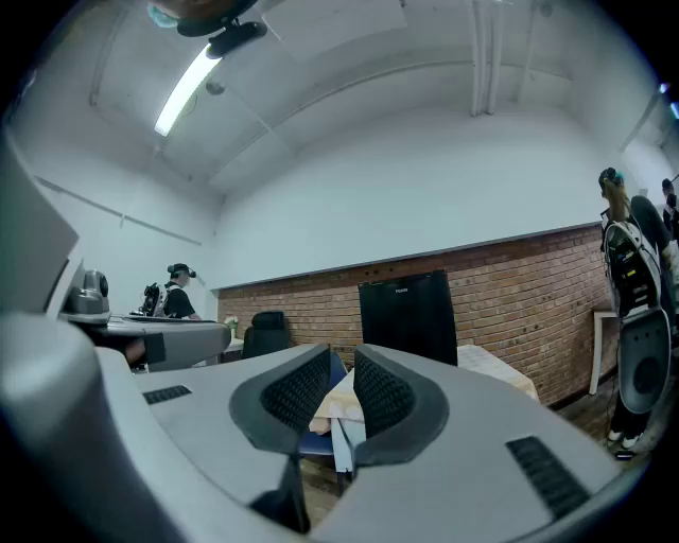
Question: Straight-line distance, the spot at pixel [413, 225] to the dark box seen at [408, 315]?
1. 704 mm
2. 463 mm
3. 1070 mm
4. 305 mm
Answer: 1. 704 mm

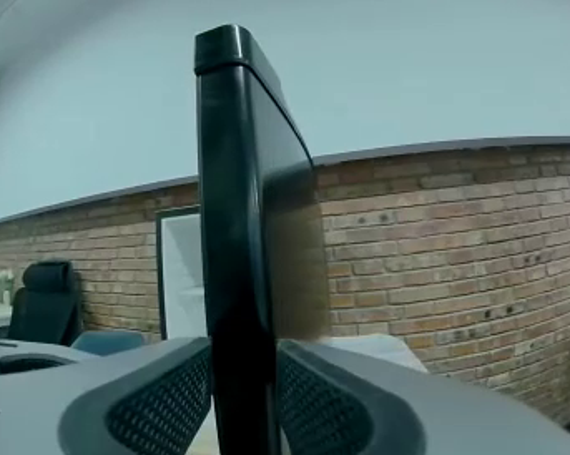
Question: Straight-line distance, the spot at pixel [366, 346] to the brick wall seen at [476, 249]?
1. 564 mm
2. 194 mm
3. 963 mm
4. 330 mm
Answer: 1. 564 mm

